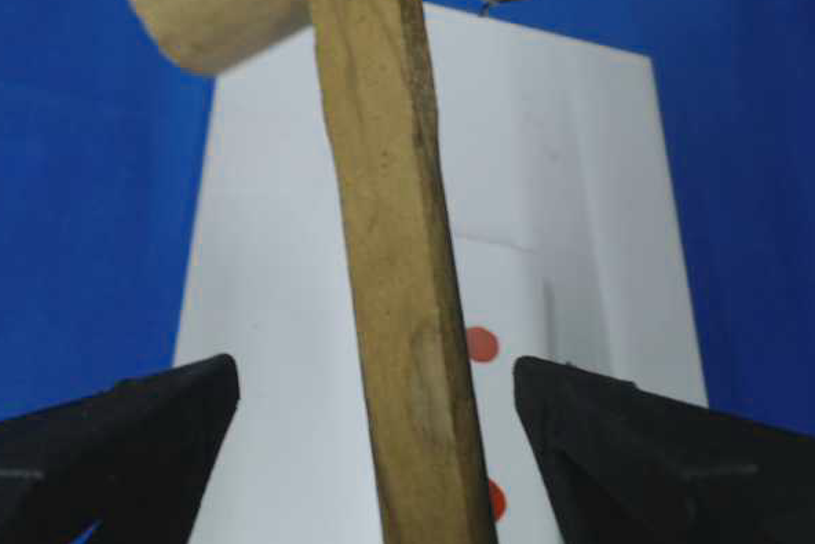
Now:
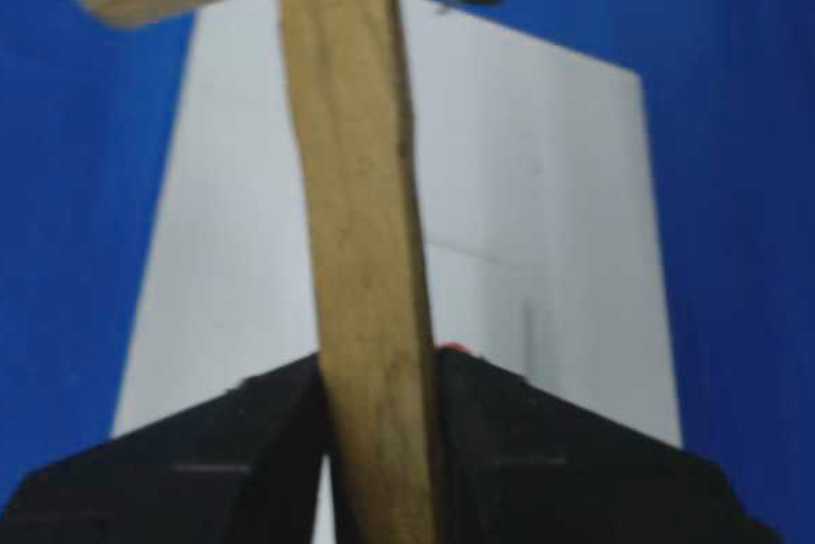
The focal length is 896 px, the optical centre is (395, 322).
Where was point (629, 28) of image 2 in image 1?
[643, 15]
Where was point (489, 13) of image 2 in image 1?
[503, 12]
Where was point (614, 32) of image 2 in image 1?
[628, 20]
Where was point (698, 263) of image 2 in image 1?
[723, 237]
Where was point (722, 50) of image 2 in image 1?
[738, 28]
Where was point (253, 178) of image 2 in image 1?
[286, 185]
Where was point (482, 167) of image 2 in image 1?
[504, 159]
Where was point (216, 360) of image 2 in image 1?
[261, 354]
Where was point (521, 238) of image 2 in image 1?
[545, 224]
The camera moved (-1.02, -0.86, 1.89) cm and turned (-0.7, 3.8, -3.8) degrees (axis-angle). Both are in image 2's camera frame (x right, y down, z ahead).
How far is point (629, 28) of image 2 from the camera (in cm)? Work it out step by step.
Same point in image 1: (643, 15)
Lens distortion: small
Corrected for the turn = (643, 15) rotated by (0.7, -3.8, 3.8) degrees = (601, 23)
Parallax in x = 601 - 629 = -28 px
Pixels from centre = 601 - 395 = 206 px
Depth = (focal length · move right - pixels from centre · move ahead) / parallax = (896 · (-1.02) - 206 · 1.89) / (-28) = (-913.92 - 389.34) / (-28) = -1303.26 / (-28) = 46.5 cm
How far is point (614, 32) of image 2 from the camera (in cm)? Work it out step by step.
Same point in image 1: (628, 20)
Lens distortion: small
Corrected for the turn = (628, 20) rotated by (0.7, -3.8, 3.8) degrees = (586, 27)
Parallax in x = 586 - 614 = -28 px
Pixels from centre = 586 - 395 = 191 px
Depth = (focal length · move right - pixels from centre · move ahead) / parallax = (896 · (-1.02) - 191 · 1.89) / (-28) = (-913.92 - 360.99) / (-28) = -1274.91 / (-28) = 45.5 cm
